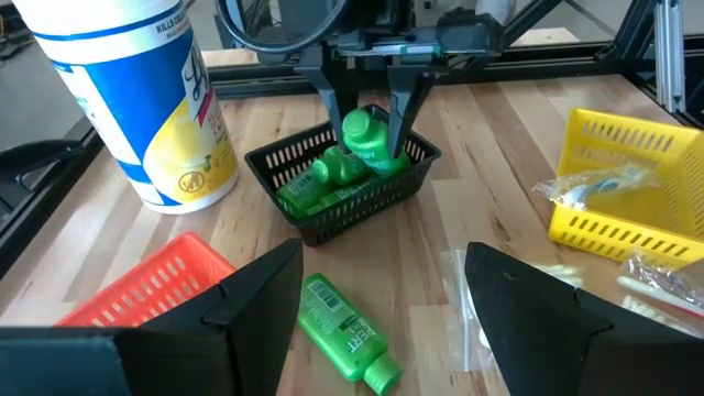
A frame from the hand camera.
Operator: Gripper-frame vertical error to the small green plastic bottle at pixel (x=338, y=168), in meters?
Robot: In the gripper frame, the vertical correction needed to align with the small green plastic bottle at pixel (x=338, y=168) is 0.028 m down.
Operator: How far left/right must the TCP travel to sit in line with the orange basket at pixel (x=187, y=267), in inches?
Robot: Roughly 5.5 in to the left for the orange basket at pixel (x=187, y=267).
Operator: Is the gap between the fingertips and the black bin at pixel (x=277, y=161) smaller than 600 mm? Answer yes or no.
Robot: Yes.
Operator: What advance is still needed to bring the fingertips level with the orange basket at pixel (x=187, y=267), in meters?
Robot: The orange basket at pixel (x=187, y=267) is 0.146 m ahead.
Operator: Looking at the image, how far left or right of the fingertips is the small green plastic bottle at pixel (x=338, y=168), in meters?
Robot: I'd say 0.026 m to the left.
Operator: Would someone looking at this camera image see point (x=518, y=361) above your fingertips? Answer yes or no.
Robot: No.
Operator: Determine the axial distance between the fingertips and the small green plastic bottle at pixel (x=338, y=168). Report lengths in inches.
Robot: Around 8.6 in to go.
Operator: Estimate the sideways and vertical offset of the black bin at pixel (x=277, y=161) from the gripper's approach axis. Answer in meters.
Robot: To center the black bin at pixel (x=277, y=161) on the tool axis, the gripper moves 0.088 m to the left and 0.030 m down.
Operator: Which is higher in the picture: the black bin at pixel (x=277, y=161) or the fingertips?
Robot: In the picture, the black bin at pixel (x=277, y=161) appears higher than the fingertips.
